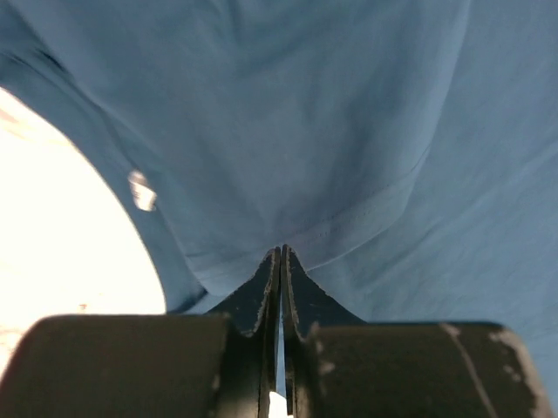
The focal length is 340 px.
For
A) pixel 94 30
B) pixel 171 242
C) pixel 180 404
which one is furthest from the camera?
pixel 171 242

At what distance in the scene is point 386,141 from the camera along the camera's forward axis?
0.177 meters

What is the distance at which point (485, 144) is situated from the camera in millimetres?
180

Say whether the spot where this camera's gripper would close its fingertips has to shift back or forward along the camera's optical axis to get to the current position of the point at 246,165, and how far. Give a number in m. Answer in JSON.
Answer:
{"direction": "forward", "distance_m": 0.035}

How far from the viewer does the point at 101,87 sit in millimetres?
165

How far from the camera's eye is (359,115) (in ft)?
0.575

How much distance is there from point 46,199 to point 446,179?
8.65 inches

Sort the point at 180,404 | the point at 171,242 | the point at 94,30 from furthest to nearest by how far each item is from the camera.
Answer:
the point at 171,242
the point at 94,30
the point at 180,404

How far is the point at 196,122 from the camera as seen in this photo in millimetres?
175

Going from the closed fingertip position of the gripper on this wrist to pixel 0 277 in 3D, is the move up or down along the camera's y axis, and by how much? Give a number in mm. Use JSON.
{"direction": "down", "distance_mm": 21}

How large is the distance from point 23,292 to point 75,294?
0.101 feet

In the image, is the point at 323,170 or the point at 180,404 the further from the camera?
the point at 323,170

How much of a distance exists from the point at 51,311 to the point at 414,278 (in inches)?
8.91

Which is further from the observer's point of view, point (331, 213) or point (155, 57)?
point (331, 213)

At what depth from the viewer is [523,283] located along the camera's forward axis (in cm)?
21.2

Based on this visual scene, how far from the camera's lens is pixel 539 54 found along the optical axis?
0.541 ft

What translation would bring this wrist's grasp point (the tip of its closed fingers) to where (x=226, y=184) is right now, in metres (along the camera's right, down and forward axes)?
(-0.030, -0.033, 0.038)

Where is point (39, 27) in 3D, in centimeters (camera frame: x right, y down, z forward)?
(-11.2, -8.4, 15.5)

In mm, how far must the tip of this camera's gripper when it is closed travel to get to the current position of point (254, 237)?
50

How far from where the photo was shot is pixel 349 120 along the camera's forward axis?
17.7 cm

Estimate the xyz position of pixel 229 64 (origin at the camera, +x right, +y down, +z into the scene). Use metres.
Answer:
(-0.026, -0.071, 0.165)

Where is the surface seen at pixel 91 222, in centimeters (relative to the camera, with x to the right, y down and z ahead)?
(-10.8, 0.7, 19.1)

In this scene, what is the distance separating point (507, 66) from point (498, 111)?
0.071ft

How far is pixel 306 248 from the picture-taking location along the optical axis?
197 mm

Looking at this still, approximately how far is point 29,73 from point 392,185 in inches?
7.52

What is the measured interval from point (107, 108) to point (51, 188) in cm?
5.7
